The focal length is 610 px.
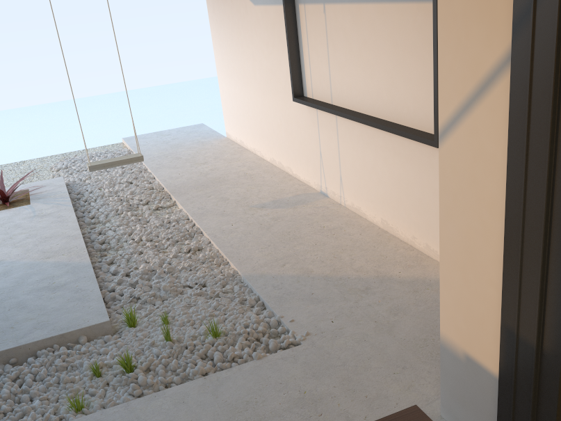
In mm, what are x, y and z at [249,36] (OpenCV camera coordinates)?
(-291, -1628, 5902)

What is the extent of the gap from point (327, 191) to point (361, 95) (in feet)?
3.63

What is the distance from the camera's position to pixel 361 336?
9.85 ft

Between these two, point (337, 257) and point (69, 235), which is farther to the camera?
point (69, 235)

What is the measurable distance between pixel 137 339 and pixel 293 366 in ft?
2.99

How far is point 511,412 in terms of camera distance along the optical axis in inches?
73.4

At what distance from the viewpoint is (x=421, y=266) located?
143 inches

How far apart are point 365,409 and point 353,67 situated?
2402 millimetres

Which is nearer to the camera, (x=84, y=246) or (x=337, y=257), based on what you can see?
(x=337, y=257)

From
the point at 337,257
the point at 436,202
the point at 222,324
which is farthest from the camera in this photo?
the point at 337,257

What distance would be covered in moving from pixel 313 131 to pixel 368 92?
106cm

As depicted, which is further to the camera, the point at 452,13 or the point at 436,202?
the point at 436,202

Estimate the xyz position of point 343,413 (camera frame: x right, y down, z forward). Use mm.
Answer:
(257, 835, 2471)

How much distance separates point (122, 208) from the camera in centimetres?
540

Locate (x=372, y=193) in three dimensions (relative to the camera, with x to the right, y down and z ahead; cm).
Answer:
(65, -12, 428)

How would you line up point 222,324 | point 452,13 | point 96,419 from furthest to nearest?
1. point 222,324
2. point 96,419
3. point 452,13

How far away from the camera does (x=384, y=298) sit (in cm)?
333

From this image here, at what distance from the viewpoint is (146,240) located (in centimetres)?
464

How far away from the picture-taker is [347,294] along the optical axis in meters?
3.42

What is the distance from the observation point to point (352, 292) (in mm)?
3439

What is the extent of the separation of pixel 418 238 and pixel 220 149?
11.6 feet

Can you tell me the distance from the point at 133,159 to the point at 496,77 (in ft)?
13.5

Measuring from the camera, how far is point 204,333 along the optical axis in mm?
3202
